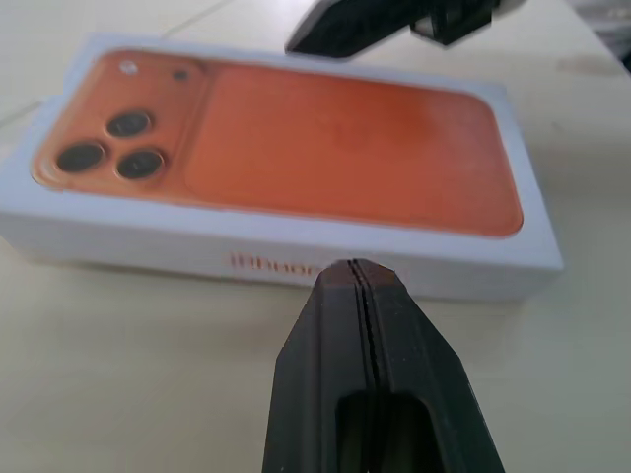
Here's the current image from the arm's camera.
(1) In the actual world, the spot at 172,263 is how far from the spot at 278,370 in cm?
Solution: 7.3 cm.
(2) I need the depth offset of the spot at 500,236 relative to the spot at 278,370, please. Give it in cm.
Solution: 5.2 cm.
(3) Estimate the camera's range to the spot at 490,269. Give it in cm.
Solution: 12.1 cm.
(4) How far does the spot at 172,263 lie from the point of view of this shot in cm?
Solution: 12.7 cm.
(5) Range to the spot at 188,263 in cm?
Solution: 12.5 cm.
(6) Could you tell me how far apart the spot at 217,148 and the spot at 188,259 really are in cm?
Solution: 3.9 cm.
(7) Can you tell how far the spot at 217,148 is from the camera in cm?
Solution: 13.1 cm.
(8) how far the spot at 490,269 from the spot at 500,236
Give it in cm.
Solution: 1.1 cm.
